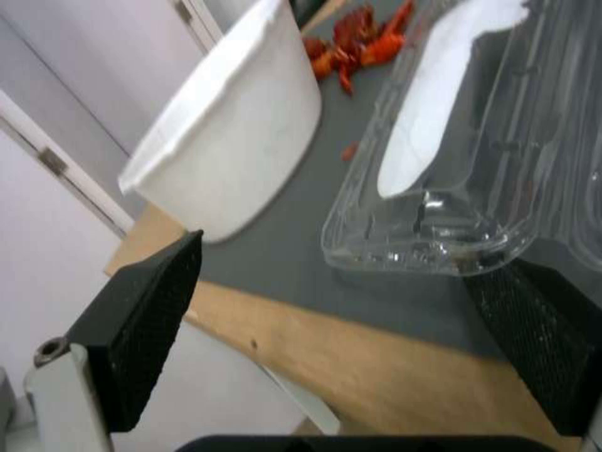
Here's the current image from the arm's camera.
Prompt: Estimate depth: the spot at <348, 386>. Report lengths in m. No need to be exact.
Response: 0.15m

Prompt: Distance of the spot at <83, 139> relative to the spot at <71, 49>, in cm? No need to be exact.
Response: 21cm

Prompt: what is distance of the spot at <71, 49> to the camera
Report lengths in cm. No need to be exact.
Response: 80cm

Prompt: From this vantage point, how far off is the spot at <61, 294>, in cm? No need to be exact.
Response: 64cm

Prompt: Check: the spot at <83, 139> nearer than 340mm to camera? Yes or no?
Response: no

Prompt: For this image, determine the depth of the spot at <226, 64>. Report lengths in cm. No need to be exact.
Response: 39cm

